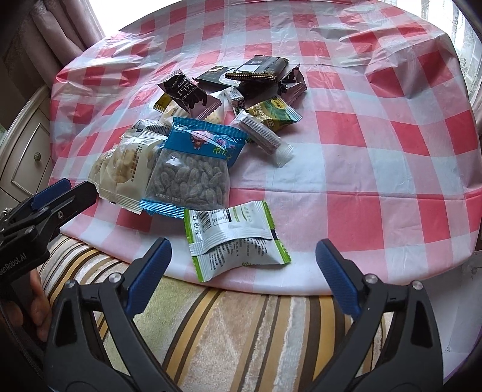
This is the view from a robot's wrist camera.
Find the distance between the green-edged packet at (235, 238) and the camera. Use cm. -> 12.1 centimetres
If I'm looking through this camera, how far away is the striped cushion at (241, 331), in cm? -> 8.9 centimetres
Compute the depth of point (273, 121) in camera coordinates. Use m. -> 0.186 metres
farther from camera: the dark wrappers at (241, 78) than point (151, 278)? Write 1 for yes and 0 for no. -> 1
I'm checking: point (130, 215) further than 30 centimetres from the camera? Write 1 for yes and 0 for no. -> 0
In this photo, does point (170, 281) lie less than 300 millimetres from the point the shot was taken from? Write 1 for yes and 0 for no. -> 1
